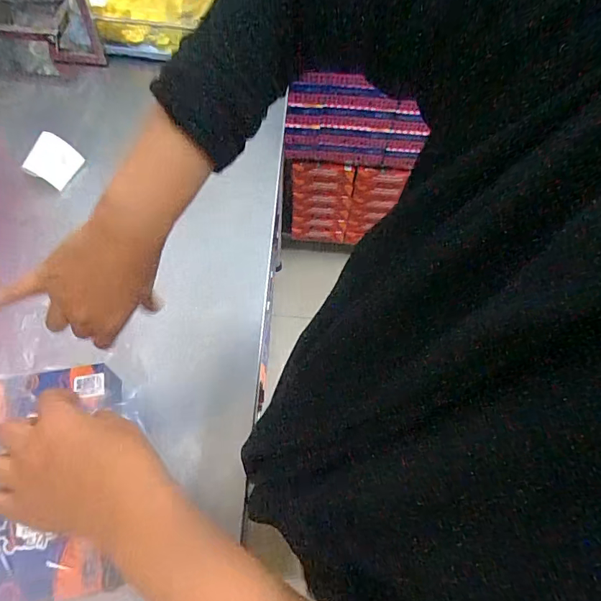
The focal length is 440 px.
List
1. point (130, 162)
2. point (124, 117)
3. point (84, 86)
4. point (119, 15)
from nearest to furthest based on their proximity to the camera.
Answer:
point (130, 162), point (119, 15), point (84, 86), point (124, 117)

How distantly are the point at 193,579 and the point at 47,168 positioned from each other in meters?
0.60

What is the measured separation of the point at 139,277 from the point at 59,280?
54 mm

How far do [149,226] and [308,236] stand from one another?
4.175ft

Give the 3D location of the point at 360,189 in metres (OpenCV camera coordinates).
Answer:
(0.185, -0.342, 1.352)

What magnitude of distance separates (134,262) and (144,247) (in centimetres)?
1.4

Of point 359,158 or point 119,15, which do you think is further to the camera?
point 359,158

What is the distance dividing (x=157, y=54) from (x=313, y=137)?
1.563ft

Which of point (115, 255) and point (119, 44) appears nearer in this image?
point (115, 255)

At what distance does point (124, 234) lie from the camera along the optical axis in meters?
0.32

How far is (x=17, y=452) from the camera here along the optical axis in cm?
27.9

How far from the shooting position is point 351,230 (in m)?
1.52

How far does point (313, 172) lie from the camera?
1.29 metres

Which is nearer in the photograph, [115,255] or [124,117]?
[115,255]

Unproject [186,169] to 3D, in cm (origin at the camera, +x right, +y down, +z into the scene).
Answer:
(-8.2, -9.5, 31.7)

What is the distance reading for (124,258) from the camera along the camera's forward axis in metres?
0.32

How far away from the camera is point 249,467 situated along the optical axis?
0.45m

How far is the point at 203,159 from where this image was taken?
322mm

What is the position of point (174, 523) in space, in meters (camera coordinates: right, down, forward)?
(-0.071, 0.126, 0.247)

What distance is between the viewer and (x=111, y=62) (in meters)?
0.79

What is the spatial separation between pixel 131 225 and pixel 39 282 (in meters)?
0.08

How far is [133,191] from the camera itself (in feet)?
1.00

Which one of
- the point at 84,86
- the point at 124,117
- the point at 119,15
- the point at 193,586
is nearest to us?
the point at 193,586
